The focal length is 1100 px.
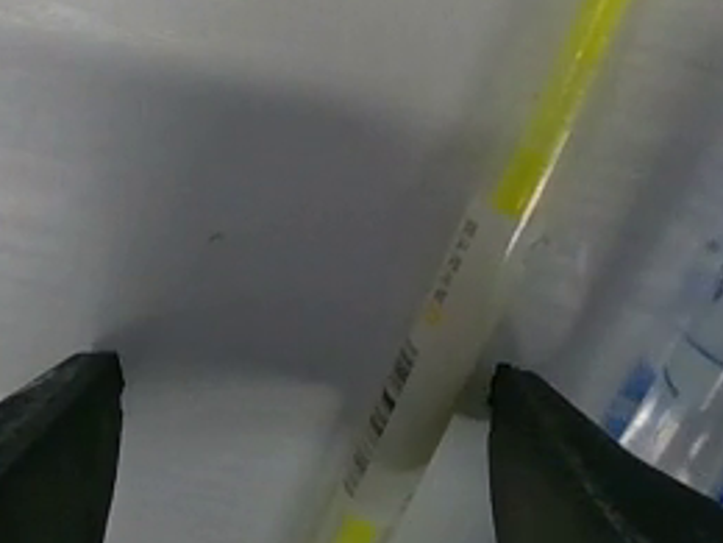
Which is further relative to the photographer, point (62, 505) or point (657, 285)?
point (657, 285)

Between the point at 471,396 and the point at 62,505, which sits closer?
the point at 62,505

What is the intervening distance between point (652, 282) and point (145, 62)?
0.234 feet

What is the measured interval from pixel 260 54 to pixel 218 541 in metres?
0.074

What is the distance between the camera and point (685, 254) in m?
0.144

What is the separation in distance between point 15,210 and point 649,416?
86mm

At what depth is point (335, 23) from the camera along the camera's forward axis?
0.429 ft

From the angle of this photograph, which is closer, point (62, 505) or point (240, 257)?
point (62, 505)

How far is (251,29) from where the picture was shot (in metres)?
0.131

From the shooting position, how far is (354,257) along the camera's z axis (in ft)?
0.471

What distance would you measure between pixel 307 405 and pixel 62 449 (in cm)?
4.1

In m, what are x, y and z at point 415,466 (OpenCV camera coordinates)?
(0.008, 0.027, 0.154)

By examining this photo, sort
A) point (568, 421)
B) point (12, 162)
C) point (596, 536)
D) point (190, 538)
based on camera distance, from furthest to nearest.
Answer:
point (190, 538) > point (12, 162) > point (568, 421) > point (596, 536)

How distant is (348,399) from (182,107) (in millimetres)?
47

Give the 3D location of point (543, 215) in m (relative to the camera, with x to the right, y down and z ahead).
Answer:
(0.023, -0.007, 0.141)

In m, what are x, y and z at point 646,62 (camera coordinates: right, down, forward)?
(0.035, -0.025, 0.133)

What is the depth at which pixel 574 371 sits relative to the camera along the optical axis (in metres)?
0.151

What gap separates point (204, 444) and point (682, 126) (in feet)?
0.255

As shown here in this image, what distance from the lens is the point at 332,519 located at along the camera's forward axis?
16.0 centimetres

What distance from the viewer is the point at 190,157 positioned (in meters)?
0.138

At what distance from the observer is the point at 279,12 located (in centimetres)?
13.0

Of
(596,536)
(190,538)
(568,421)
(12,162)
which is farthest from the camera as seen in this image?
(190,538)

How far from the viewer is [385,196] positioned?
0.140 metres
